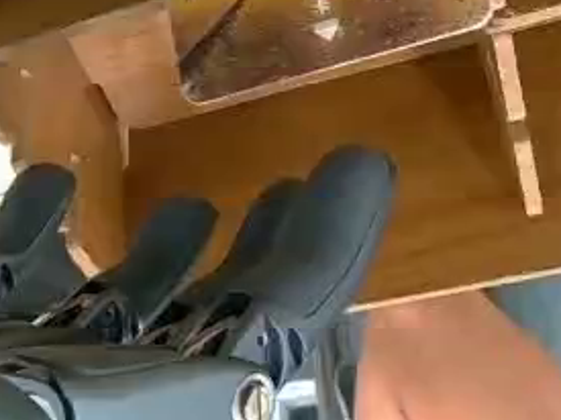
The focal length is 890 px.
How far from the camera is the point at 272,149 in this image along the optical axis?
0.743ft

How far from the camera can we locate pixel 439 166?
0.694 ft

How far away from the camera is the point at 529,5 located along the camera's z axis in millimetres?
163

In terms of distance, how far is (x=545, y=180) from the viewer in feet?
0.67

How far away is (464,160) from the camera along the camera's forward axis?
21.1cm

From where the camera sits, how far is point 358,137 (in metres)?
0.22

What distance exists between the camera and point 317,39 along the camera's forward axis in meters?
0.15

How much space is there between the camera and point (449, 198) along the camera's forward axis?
0.680 ft

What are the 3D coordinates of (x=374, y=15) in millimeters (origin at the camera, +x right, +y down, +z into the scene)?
(15, -33, 148)

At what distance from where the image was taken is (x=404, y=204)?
0.21 meters
